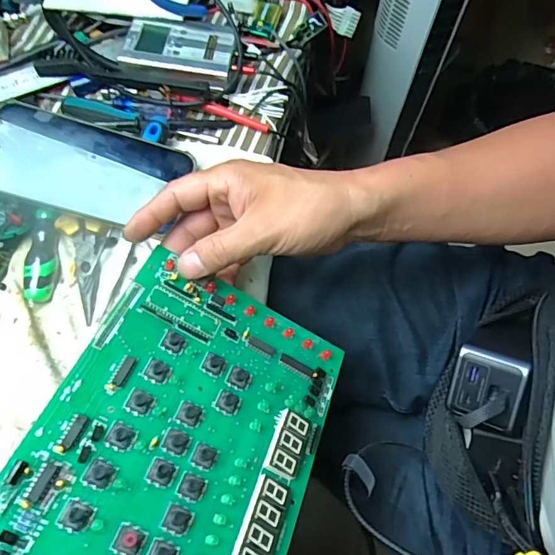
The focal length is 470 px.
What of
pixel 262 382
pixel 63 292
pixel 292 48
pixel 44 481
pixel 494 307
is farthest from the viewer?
pixel 292 48

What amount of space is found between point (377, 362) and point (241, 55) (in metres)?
0.315

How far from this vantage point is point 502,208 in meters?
0.343

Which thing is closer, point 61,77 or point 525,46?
point 61,77

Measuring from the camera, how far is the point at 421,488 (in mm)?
419

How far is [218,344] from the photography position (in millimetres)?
314

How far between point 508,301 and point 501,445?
0.459 feet

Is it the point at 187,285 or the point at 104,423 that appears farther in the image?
the point at 187,285

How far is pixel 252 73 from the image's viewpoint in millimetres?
445

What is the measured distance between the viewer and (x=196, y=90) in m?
0.420

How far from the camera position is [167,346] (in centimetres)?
29.7

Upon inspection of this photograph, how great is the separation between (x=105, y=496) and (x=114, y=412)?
4.4 centimetres

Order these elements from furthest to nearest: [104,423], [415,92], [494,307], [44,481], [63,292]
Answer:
[415,92]
[494,307]
[63,292]
[104,423]
[44,481]

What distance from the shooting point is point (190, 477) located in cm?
26.7

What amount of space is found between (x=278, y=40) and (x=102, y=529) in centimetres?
43.9

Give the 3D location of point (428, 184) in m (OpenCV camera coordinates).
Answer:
(0.105, -0.064, 0.324)

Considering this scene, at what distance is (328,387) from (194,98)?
282mm

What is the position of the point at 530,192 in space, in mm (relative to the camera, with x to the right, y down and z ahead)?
(185, -62, 341)

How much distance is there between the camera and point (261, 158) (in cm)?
42.6

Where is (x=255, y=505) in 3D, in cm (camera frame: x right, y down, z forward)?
(-1.3, 13.2, 27.0)

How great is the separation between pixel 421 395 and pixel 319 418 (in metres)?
0.152

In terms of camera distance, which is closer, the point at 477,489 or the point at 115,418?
the point at 115,418

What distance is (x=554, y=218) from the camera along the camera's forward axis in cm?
35.5
